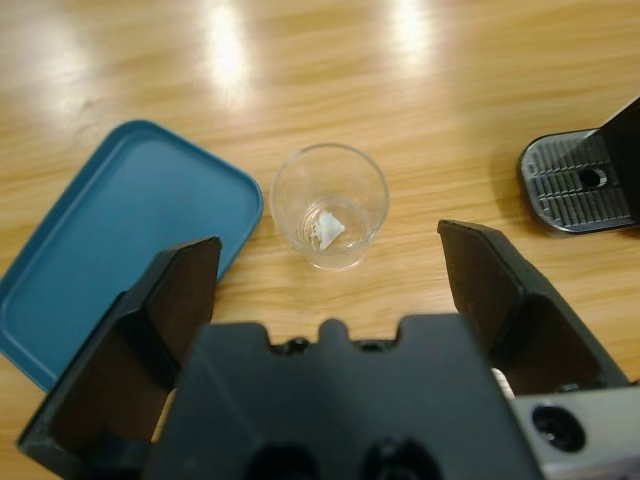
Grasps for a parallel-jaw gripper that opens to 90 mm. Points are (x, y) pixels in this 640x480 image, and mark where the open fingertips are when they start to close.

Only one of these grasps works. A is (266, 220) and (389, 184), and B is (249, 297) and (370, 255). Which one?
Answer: A

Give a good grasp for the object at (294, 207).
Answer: [[264, 215], [395, 201]]

